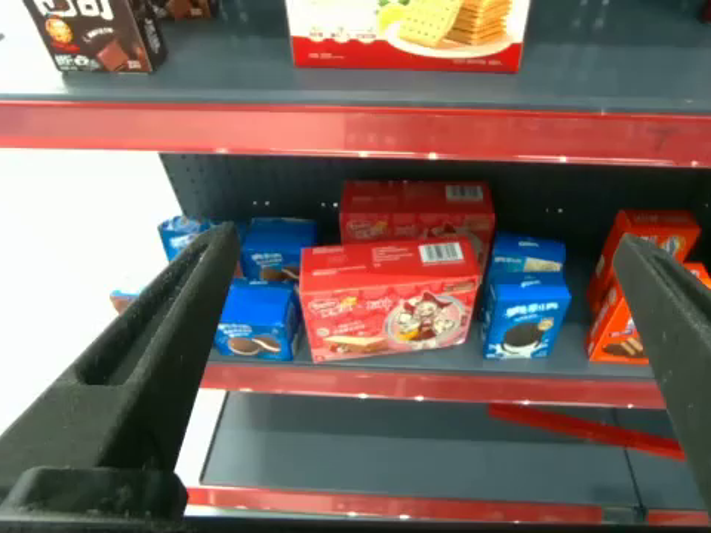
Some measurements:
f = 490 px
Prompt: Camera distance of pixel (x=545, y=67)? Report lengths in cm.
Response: about 43 cm

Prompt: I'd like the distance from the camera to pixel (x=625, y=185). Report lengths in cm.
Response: about 74 cm

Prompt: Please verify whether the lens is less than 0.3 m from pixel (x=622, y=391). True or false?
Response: false

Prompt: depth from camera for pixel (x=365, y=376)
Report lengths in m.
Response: about 0.70 m

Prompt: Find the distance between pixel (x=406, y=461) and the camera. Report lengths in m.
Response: about 0.99 m

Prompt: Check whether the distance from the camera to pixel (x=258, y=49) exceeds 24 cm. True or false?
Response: true

